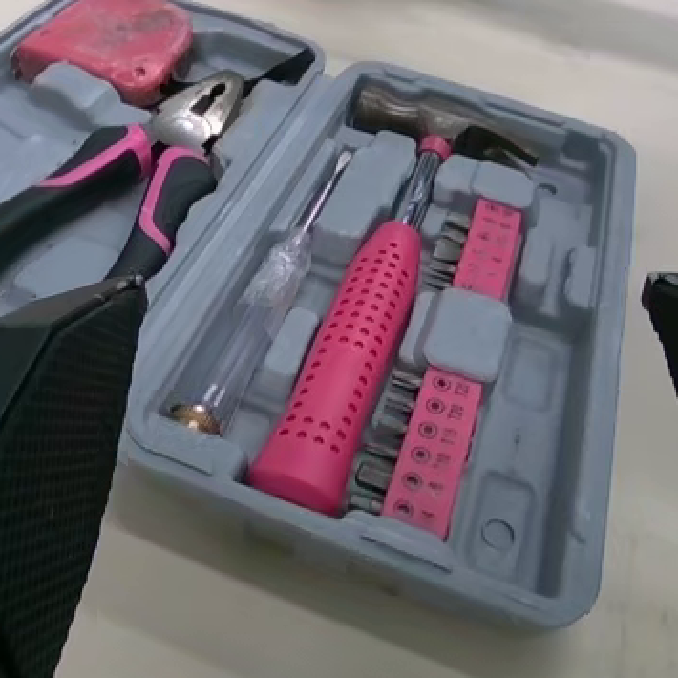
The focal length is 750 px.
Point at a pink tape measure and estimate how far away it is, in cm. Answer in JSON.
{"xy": [104, 46], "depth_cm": 29.4}
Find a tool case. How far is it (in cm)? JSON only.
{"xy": [518, 514], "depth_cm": 18.7}
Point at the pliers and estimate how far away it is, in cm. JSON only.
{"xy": [56, 209], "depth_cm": 23.5}
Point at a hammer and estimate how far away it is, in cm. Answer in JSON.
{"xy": [361, 354], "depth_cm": 20.7}
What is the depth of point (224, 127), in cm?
27.9
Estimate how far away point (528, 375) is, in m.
0.220
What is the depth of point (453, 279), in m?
0.234
